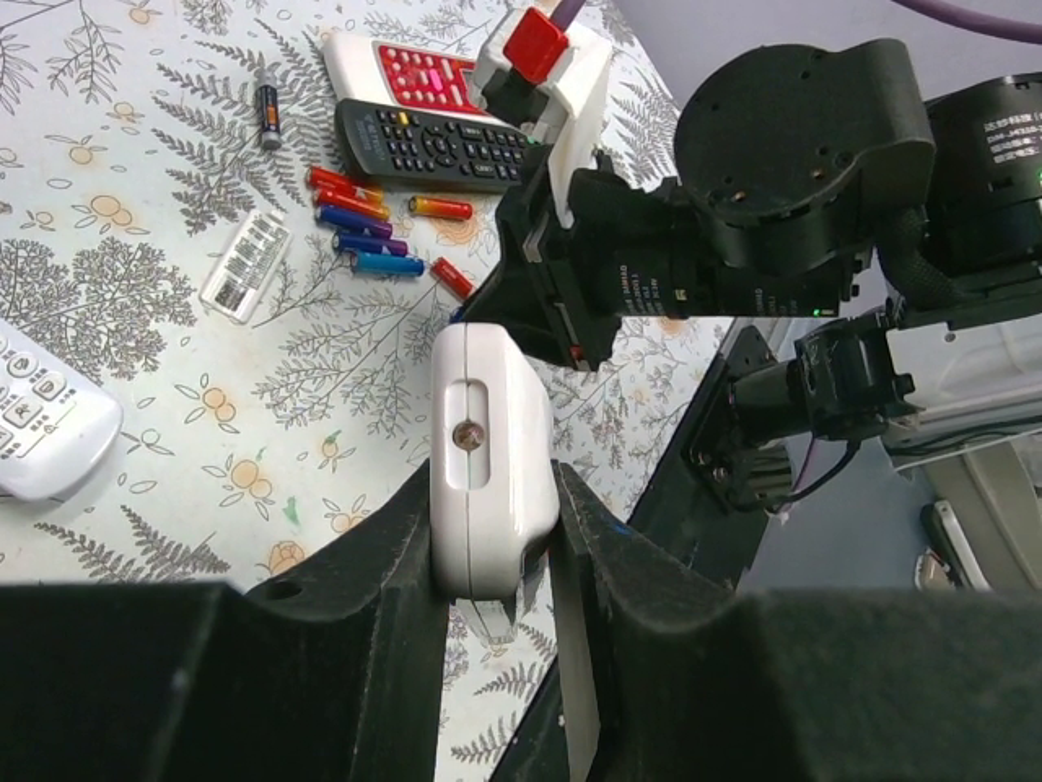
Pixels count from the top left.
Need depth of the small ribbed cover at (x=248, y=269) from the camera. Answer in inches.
approximately 12.1 in
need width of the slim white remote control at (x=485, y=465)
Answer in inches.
approximately 0.8 in
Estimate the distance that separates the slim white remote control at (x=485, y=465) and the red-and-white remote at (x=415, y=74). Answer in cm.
approximately 36.7 cm
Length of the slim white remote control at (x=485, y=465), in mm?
approximately 45 mm
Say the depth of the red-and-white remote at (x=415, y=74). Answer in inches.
approximately 15.6 in
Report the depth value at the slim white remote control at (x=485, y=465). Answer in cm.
approximately 10.2 cm
